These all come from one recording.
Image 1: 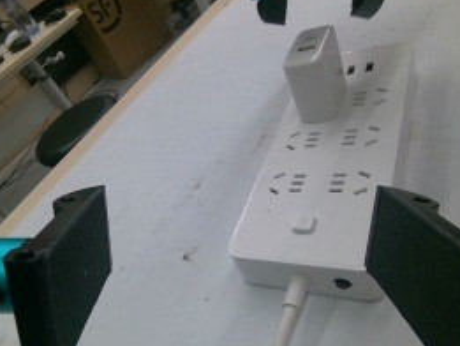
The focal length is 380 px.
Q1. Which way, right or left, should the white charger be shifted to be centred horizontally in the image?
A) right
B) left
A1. B)

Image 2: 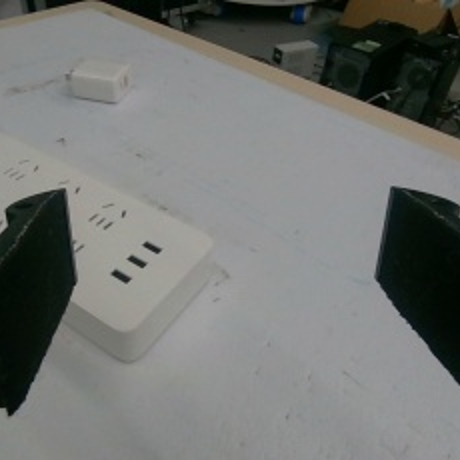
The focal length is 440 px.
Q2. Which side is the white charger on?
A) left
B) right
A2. A)

